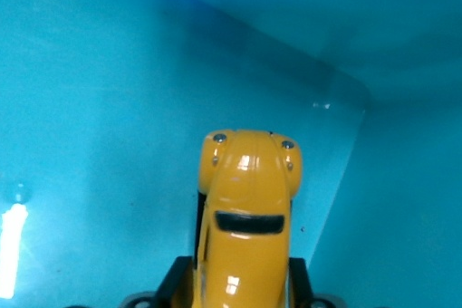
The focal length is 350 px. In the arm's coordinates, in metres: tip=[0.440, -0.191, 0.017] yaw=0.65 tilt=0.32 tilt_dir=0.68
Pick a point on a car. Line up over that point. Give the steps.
Car: at (243, 239)
Spot straight below the gripper: (242, 277)
Offset right in the picture ≈ -0.005 m
Offset up in the picture ≈ 0.025 m
Picture right, in the arm's axes = (cos(yaw), sin(yaw)) = (cos(0.65), sin(0.65)) = (0.796, 0.605)
Picture up, in the arm's axes = (-sin(yaw), cos(yaw)) = (-0.605, 0.796)
Move = offset right · picture right + offset up · picture up = -0.005 · (0.796, 0.605) + 0.025 · (-0.605, 0.796) = (-0.019, 0.017) m
New position = tip + move = (0.440, -0.191) + (-0.019, 0.017) = (0.421, -0.174) m
Distance to move = √((-0.019)² + 0.017²) = 0.025 m
Lined up already (within 0.02 m)? 0.025 ≥ 0.02, so no
